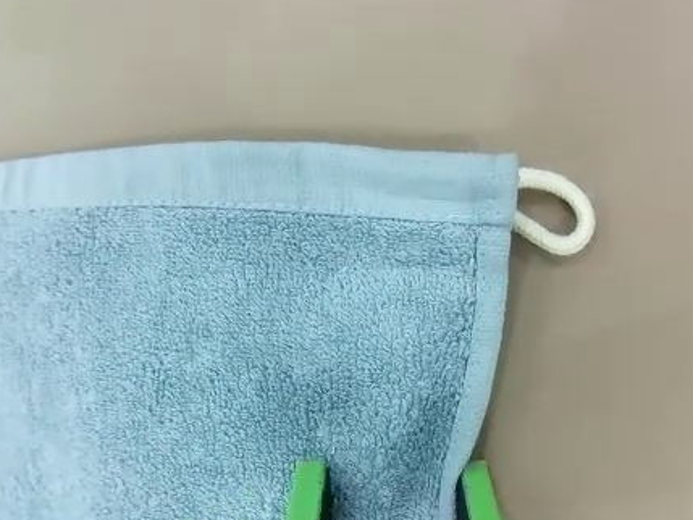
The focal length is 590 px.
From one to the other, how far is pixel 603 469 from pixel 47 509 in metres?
0.18

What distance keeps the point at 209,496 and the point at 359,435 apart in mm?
53

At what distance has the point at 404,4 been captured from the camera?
149 mm

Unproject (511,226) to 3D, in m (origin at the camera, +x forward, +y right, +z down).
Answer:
(0.137, 0.039, -0.008)

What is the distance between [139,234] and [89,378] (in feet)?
0.16

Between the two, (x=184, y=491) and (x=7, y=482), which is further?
(x=7, y=482)

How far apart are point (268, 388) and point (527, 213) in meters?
0.08

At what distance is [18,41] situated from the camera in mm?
182

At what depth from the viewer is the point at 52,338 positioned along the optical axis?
171 mm

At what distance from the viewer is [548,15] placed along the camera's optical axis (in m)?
0.14

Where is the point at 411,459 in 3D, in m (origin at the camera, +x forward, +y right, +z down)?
(0.135, 0.015, 0.048)

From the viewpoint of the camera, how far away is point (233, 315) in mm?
154

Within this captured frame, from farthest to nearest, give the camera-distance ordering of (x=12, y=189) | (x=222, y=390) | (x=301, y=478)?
(x=12, y=189)
(x=222, y=390)
(x=301, y=478)

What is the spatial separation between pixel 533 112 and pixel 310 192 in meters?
0.06

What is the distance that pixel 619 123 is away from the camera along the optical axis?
137mm

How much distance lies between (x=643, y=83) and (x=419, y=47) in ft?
0.20

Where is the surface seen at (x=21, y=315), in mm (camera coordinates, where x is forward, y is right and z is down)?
(175, -109, 16)

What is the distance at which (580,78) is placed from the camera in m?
0.14

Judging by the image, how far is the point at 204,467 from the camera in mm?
157

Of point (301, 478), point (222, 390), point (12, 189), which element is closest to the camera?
point (301, 478)

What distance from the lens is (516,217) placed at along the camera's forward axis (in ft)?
0.46

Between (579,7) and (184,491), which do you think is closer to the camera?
(579,7)
